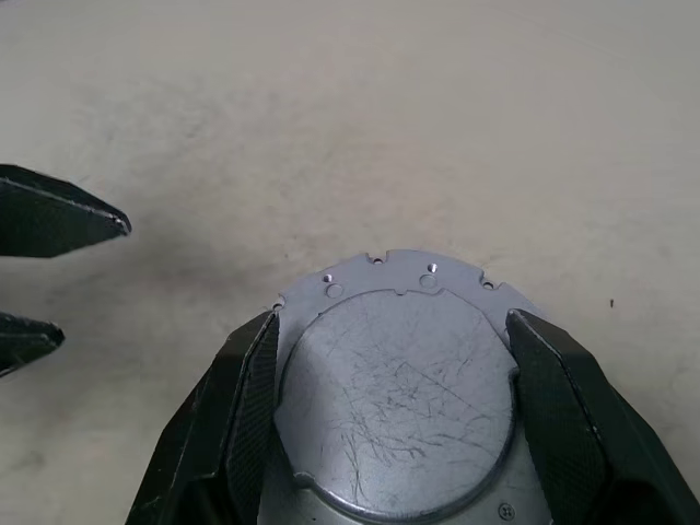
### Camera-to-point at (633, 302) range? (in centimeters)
About 13.2 centimetres

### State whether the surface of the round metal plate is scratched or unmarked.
The plate's surface is covered in scratches.

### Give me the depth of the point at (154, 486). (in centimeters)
About 6.0 centimetres

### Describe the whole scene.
A silvery-grey metal object with a rounded end and a raised round plate sits between two black gripper fingers at the bottom of the view. Two more dark pointed tips reach in from the left. The surface behind is plain beige with faint smudges and one small dark speck on the right.

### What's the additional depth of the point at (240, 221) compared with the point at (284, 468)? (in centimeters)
About 9.6 centimetres

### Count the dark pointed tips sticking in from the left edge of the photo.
Two dark tips.

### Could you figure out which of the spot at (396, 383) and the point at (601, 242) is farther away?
The point at (601, 242)

